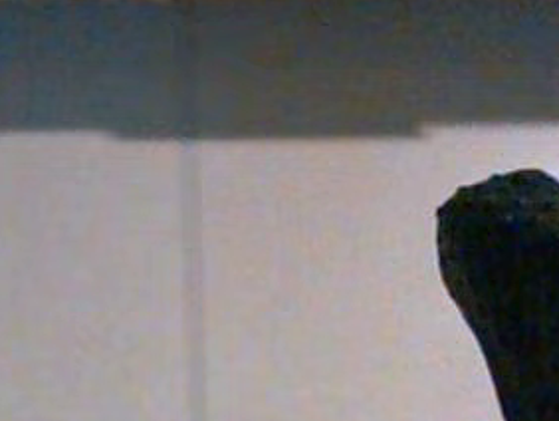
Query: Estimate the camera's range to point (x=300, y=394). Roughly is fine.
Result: around 26 inches
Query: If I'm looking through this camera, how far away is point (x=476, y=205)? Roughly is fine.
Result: around 4 inches
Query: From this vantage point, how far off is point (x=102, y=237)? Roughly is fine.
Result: around 26 inches
